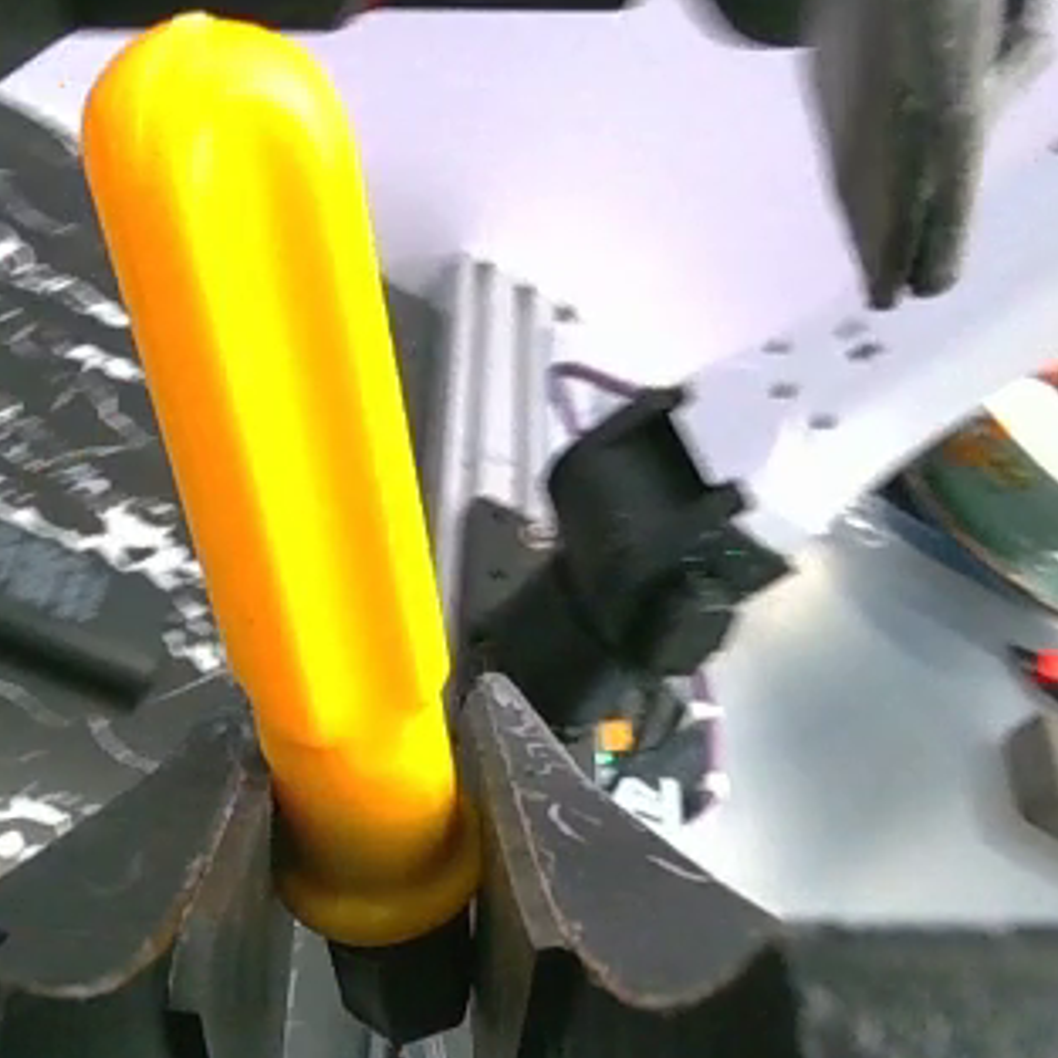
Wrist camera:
A gripper closing on the screwdriver at x=221, y=147 needs an opening of about 16 mm.
The z-distance from the camera to the screwdriver at x=221, y=147 is 78 mm.
